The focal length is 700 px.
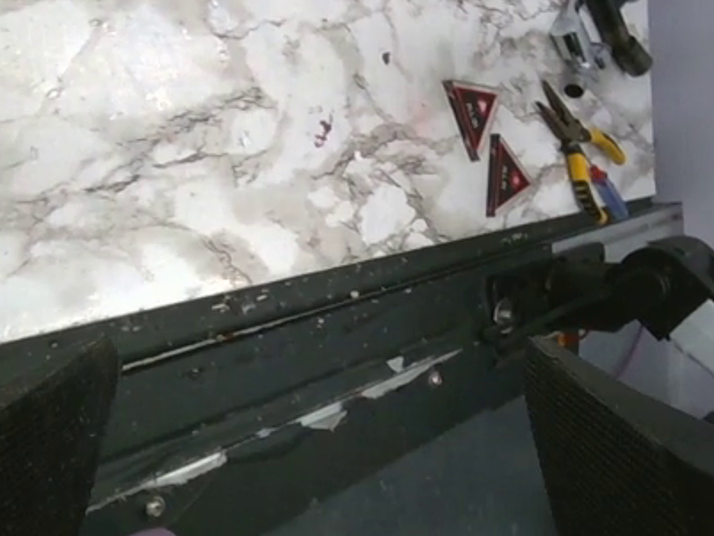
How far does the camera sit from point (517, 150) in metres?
0.619

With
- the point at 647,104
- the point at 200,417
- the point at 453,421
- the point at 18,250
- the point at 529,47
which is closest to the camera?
the point at 18,250

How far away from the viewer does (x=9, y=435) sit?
0.101 m

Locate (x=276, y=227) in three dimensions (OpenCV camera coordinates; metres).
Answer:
(-0.050, -0.026, 0.435)

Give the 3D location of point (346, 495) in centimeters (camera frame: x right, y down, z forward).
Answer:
(-0.8, 15.8, 48.4)

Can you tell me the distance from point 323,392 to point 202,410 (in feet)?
0.303

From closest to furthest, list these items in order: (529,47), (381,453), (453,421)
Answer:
(381,453), (453,421), (529,47)

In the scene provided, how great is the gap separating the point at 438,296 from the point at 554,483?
0.425m

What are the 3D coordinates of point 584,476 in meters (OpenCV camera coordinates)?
(0.036, 0.033, 0.111)

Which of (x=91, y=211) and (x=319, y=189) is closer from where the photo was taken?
(x=91, y=211)

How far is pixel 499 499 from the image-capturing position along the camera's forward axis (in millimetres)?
616

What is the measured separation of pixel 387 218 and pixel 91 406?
0.383 meters

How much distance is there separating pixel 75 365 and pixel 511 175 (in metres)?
0.518

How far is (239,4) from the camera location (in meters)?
0.408

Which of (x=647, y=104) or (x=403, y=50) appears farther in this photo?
(x=647, y=104)

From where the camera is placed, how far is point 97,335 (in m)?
0.358

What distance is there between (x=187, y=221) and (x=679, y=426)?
33.0 cm

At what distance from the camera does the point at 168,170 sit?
1.247 feet

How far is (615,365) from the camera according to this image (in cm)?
76.3

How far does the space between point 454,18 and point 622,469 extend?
1.667 feet

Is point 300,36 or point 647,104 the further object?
point 647,104

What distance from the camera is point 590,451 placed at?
10.8cm

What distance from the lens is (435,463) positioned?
55.2 cm
